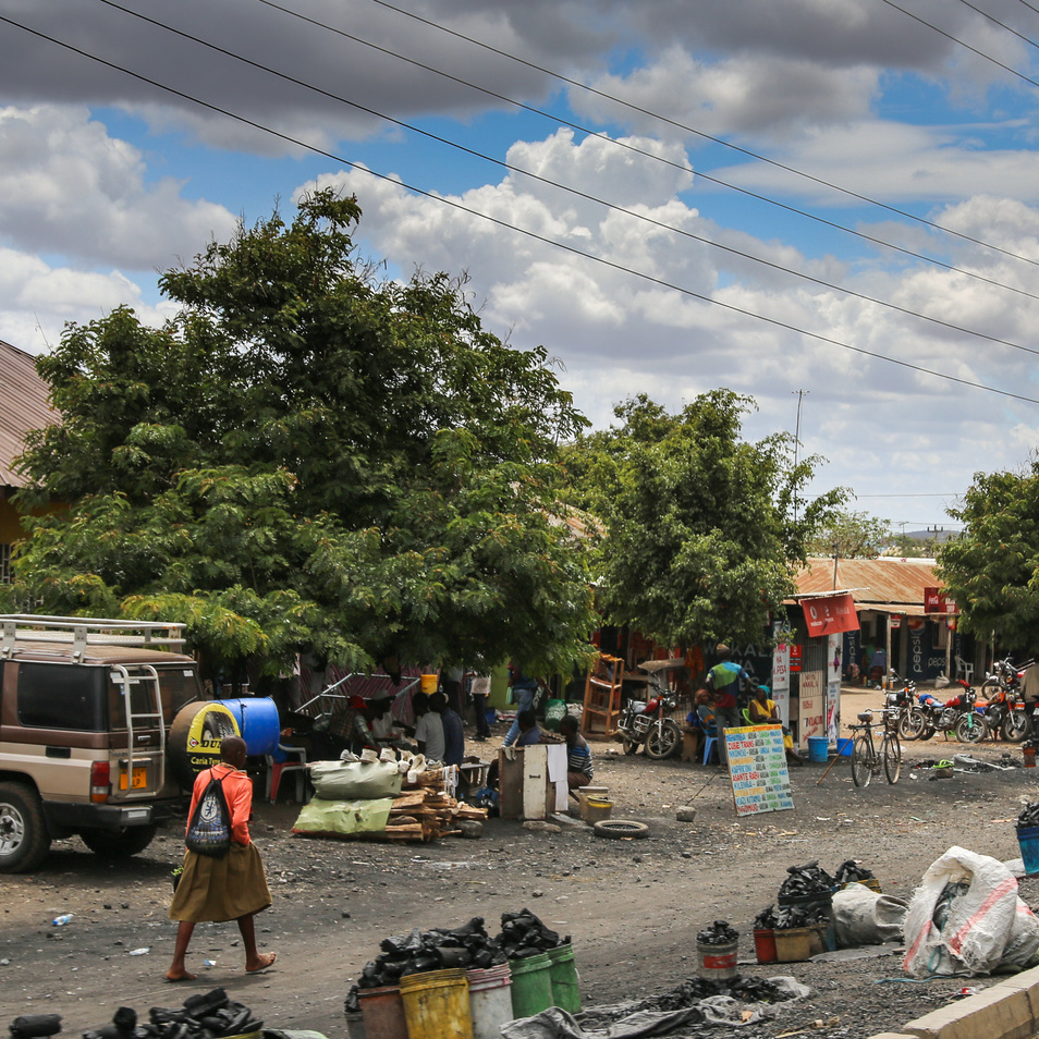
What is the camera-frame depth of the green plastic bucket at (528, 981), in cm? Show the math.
Edge pixels: (530, 956), (530, 1015)
Real size across the line of sight ≈ 34.1 cm
Size in pixels = 1015 - 956 = 59 px
Focal length ≈ 1370 px
Depth = focal length × real size / size in pixels = 1370 × 34.1 / 59 = 791.8 cm
